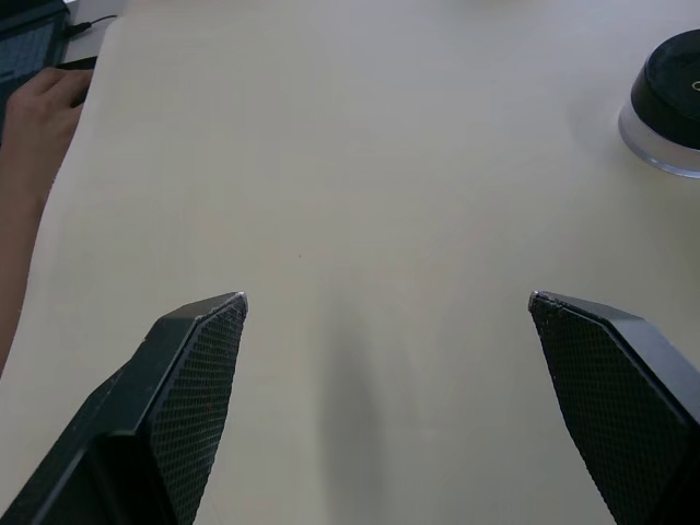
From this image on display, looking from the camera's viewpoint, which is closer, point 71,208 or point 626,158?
point 626,158

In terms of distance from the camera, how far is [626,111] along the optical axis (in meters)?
0.17

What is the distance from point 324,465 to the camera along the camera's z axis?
0.446ft

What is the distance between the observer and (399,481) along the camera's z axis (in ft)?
0.42

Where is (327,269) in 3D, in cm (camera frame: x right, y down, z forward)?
(-0.8, 0.4, 17.1)

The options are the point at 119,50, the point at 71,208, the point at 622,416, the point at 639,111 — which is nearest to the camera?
the point at 622,416

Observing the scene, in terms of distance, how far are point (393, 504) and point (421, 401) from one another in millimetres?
31

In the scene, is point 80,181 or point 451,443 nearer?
point 451,443

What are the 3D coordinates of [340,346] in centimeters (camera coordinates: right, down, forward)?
(-0.3, 3.1, 15.5)

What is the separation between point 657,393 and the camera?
6.0 cm

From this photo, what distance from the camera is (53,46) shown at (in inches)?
19.07

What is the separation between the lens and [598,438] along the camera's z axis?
0.07 metres

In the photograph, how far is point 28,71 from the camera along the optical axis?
1.520 feet

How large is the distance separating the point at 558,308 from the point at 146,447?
78 mm

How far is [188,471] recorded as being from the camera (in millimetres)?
66

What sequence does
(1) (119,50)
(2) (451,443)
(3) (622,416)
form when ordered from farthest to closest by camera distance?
(1) (119,50) > (2) (451,443) > (3) (622,416)

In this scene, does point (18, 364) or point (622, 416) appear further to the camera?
point (18, 364)

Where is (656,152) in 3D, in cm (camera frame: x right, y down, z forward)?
(11.6, -4.0, 15.9)

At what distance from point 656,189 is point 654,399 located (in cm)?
13.4

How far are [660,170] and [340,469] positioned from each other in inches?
6.39

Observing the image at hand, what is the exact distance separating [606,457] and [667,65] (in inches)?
6.17

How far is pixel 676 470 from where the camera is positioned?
0.06 m
